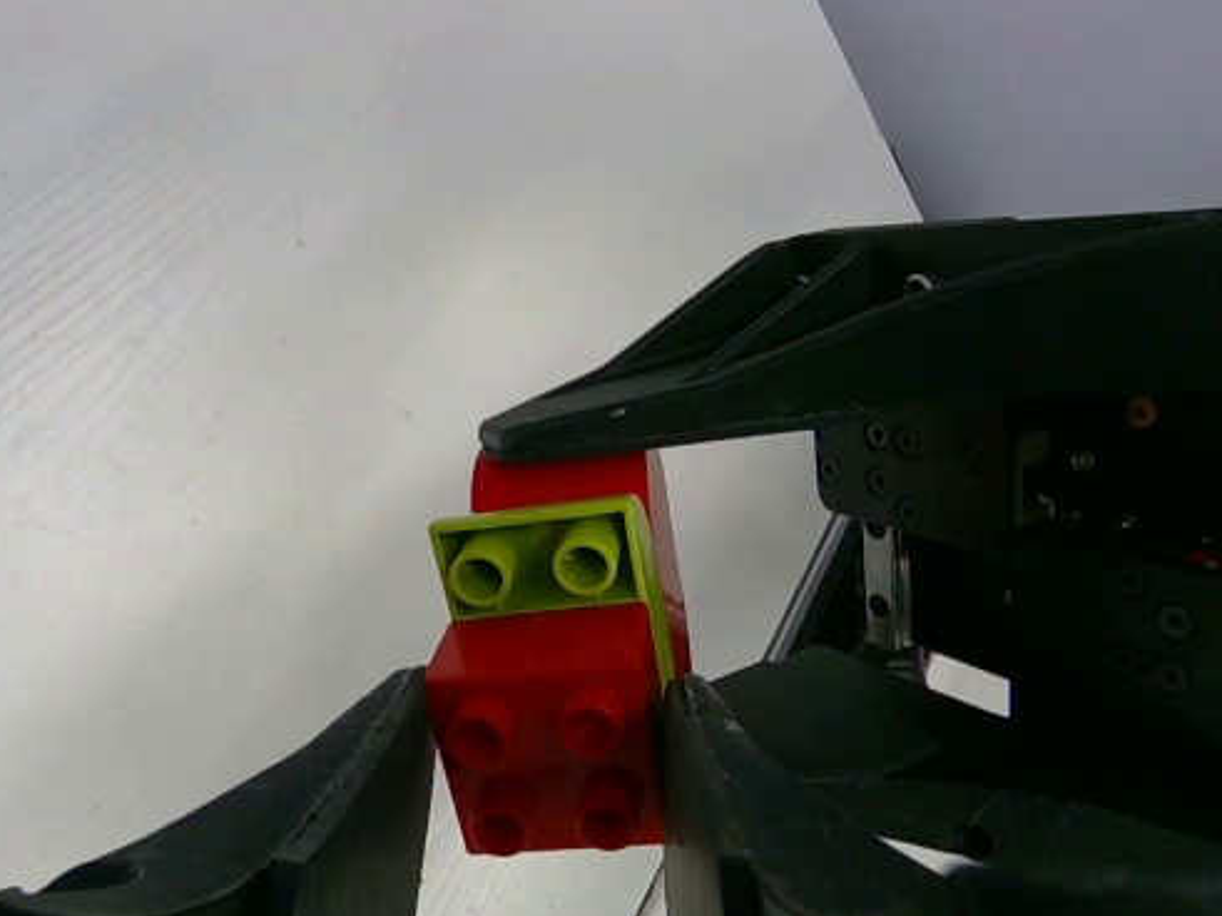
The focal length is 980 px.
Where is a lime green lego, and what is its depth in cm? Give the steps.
Pixel: (561, 556)
Endpoints: (452, 611), (660, 586)
Size in the image = sqrt((660 - 452)^2 + (611 - 586)^2) = 209 px
Actual size: about 3.1 cm
Distance from the camera = focal length * actual size / size in the image = 980 * 3.1 / 209 = 14.5 cm
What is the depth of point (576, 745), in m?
0.132
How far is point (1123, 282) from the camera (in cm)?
12.9
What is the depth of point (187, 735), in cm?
29.5
